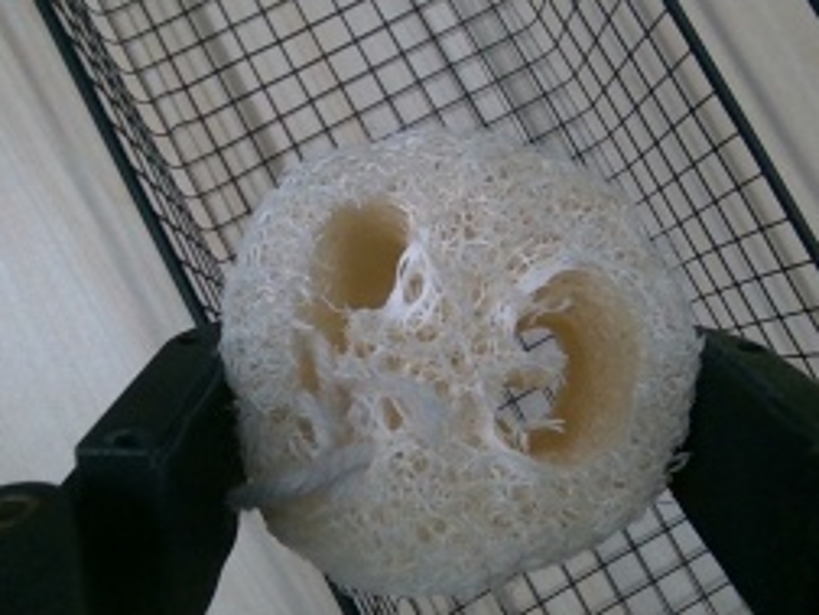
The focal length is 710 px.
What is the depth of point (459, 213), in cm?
7.5
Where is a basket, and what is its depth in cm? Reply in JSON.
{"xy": [268, 47], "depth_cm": 25.9}
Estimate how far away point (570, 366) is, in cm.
8.0
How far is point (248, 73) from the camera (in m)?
0.259
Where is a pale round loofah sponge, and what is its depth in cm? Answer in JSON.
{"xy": [440, 242], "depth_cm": 7.5}
